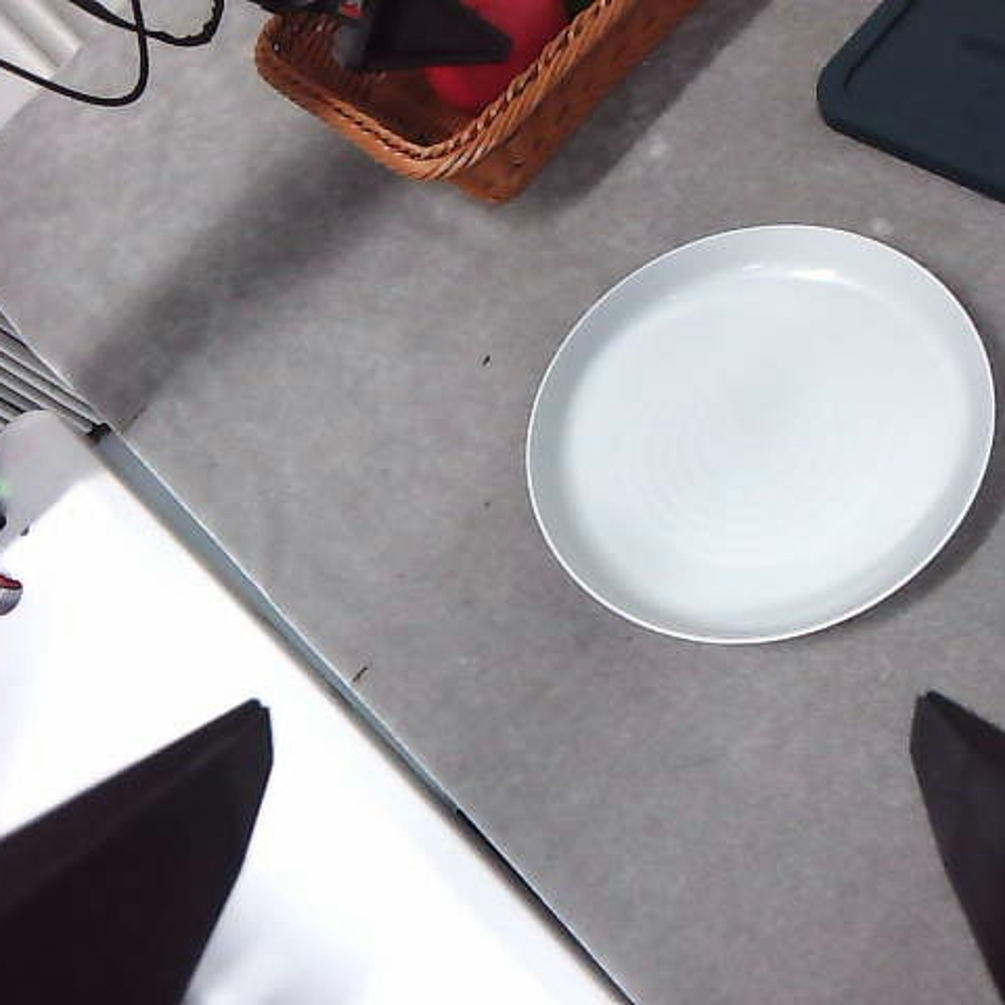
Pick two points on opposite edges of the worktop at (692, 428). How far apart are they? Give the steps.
Actual size ~ 33.1 cm
Edge pixels: (381, 715), (954, 187)
Apparent size = sqrt((954 - 381)**2 + (715 - 187)**2) = 779 px
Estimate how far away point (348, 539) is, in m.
0.441
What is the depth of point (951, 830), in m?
0.110
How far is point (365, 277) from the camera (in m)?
0.508
